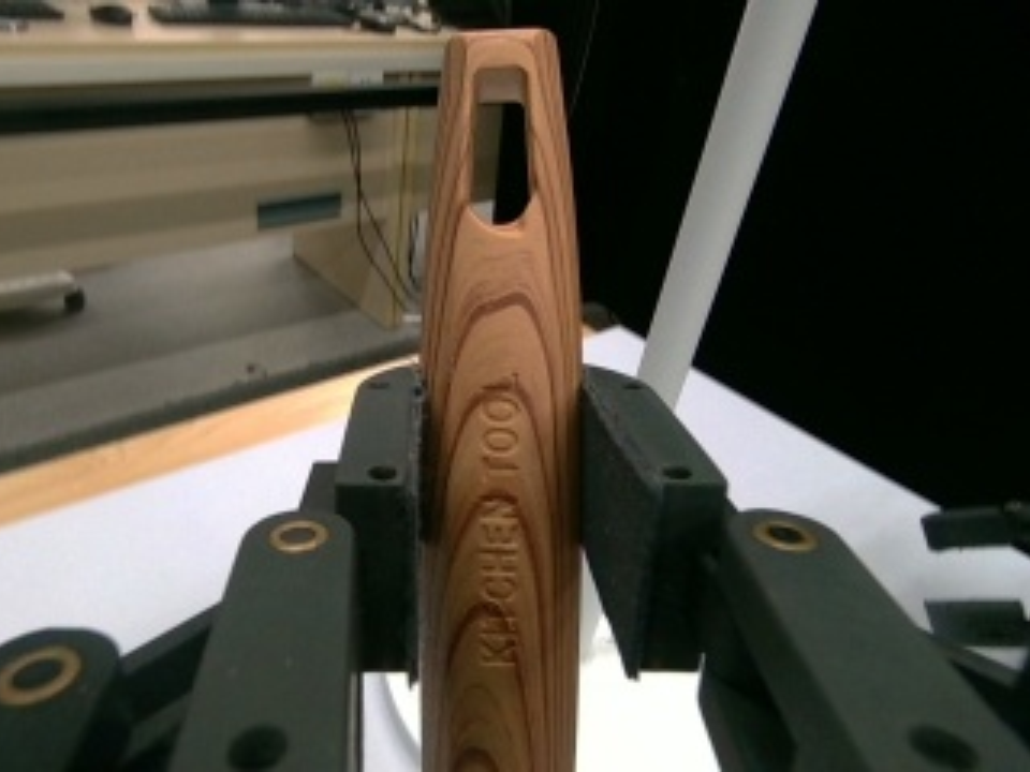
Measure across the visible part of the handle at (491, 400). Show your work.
Actual size ≈ 2.1 cm
Edge pixels: (426, 400), (577, 400)
Apparent size = 577 − 426 = 151 px
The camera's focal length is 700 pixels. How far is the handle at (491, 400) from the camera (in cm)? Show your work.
Distance from the camera = focal length × actual size ÷ apparent size = 700 × 2.1 ÷ 151 = 9.7 cm
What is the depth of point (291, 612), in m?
0.06
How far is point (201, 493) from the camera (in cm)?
47.5
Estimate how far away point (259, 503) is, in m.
0.47
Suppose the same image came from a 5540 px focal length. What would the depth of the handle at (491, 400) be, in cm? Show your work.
Distance from the camera = focal length × actual size ÷ apparent size = 5540 × 2.1 ÷ 151 = 77.0 cm
